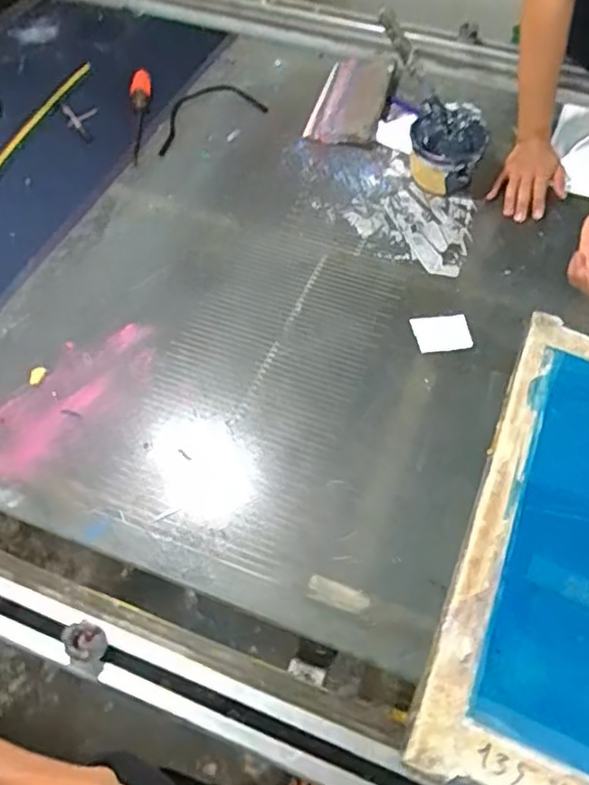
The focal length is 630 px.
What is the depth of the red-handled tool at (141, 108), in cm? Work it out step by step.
Edge pixels: (138, 68), (138, 163)
Real size across the line of sight ~ 17.3 cm
Size in pixels = 163 - 68 = 95 px
Distance from the camera = focal length * real size / size in pixels = 630 * 17.3 / 95 = 114.7 cm
